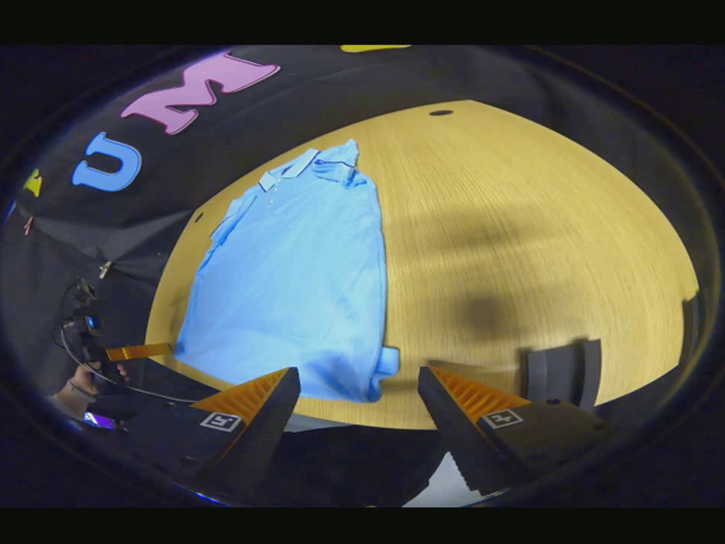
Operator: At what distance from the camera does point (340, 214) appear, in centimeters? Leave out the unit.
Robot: 29.6
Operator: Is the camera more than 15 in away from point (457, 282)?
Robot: no
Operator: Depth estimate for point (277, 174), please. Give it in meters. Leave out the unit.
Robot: 0.474
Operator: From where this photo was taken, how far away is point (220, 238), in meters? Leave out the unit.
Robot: 0.416
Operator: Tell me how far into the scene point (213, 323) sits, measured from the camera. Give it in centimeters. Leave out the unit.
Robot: 30.4
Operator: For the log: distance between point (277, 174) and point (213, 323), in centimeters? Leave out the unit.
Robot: 40.2
